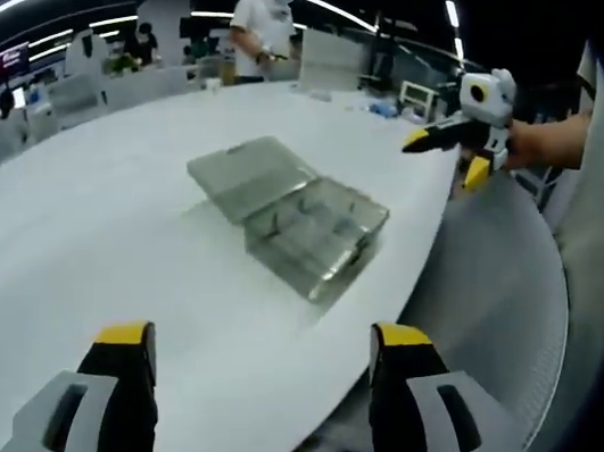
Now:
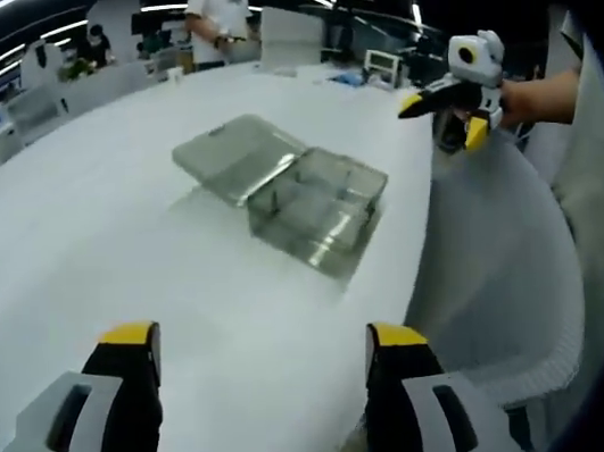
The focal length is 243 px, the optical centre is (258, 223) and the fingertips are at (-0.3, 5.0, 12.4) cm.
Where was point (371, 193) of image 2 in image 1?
[369, 227]
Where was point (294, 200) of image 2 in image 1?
[292, 225]
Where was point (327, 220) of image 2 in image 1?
[320, 249]
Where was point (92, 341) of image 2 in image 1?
[88, 337]
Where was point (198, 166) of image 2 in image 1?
[210, 181]
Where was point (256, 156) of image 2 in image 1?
[266, 178]
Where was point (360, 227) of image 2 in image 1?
[348, 260]
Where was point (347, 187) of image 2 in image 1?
[350, 218]
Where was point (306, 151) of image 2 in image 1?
[315, 179]
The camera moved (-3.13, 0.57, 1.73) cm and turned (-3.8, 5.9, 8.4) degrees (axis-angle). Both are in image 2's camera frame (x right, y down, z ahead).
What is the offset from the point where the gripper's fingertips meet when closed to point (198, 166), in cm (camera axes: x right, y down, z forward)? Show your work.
Match in image 1: (210, 181)
Lens distortion: too large to triangulate
Depth by eye ~ 28.2 cm
Right of the camera ~ -7.3 cm
Down from the camera ~ -6.9 cm
From the fingertips = (right, down, depth) - fingertips = (-7.3, -6.9, 28.2) - (-0.3, 5.0, 12.4) = (-7.0, -11.9, 15.8) cm
Would the fingertips close on that exact spot? no
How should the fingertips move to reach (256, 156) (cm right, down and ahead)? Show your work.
Match in image 1: (266, 178)
Lens distortion: small
With the camera's turn undone = (266, 178) rotated by (3.8, -5.9, -8.4) degrees = (233, 162)
Shift in x = 233 - 256 = -23 px
Pixels from centre = 233 - 258 = -25 px
Depth = (focal length * move right - pixels from centre * move ahead) / shift = (243 * (-3.13) - (-25) * 1.73) / (-23) = (-760.59 - (-43.25)) / (-23) = -717.34 / (-23) = 31.2 cm
Right of the camera ~ -0.3 cm
Down from the camera ~ -8.9 cm
From the fingertips = (right, down, depth) - fingertips = (-0.3, -8.9, 31.2) - (-0.3, 5.0, 12.4) = (0.0, -13.9, 18.8) cm
Would the fingertips close on that exact spot? no
